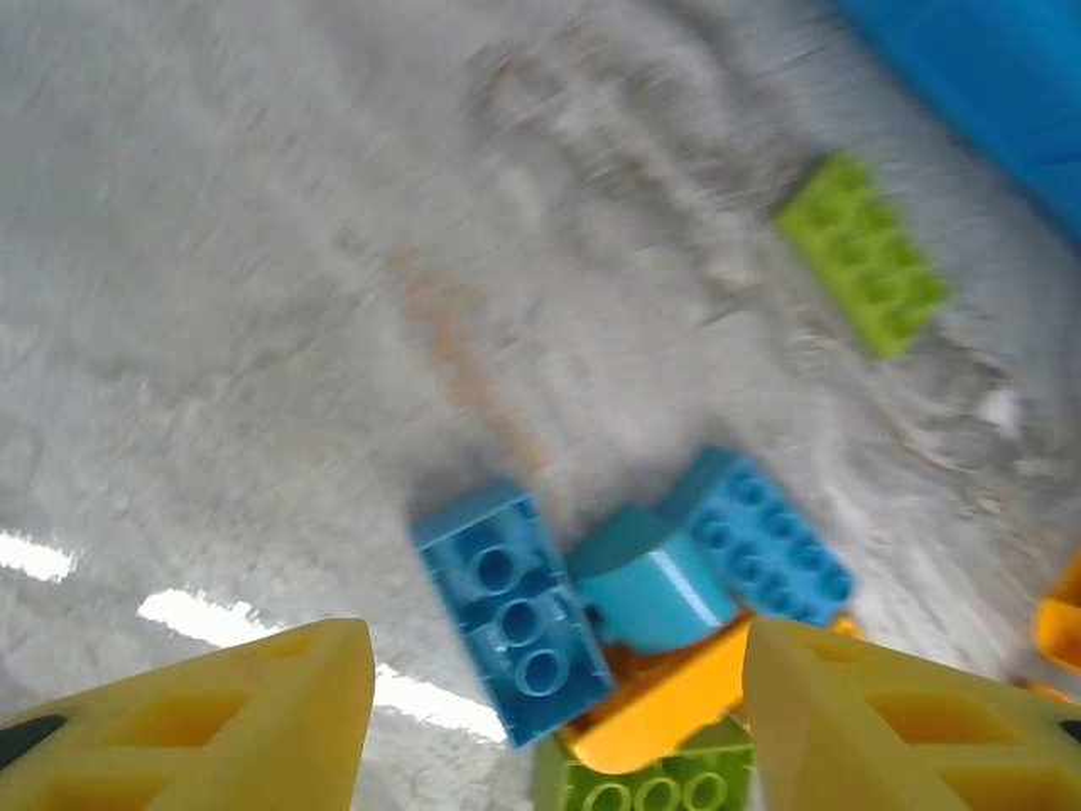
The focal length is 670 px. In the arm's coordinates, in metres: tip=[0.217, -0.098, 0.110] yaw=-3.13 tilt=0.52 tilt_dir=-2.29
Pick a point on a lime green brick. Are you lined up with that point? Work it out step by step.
Lime green brick: pixel (838, 223)
Where the gripper would land: (446, 526)
Error right in the picture ~ 0.125 m
Error up in the picture ~ 0.085 m
Picture right, in the arm's axes = (cos(yaw), sin(yaw)) = (cos(-3.13), sin(-3.13)) = (-1.000, -0.012)
Picture up, in the arm's axes = (-sin(yaw), cos(yaw)) = (0.012, -1.000)
Move = error right * picture right + error up * picture up = 0.125 * (-1.000, -0.012) + 0.085 * (0.012, -1.000) = (-0.124, -0.087) m
Target = tip + move = (0.217, -0.098) + (-0.124, -0.087) = (0.093, -0.185) m
Distance to move = sqrt((-0.124)**2 + (-0.087)**2) = 0.151 m
Lined up (within 0.02 m)? 0.151 >= 0.02, so no
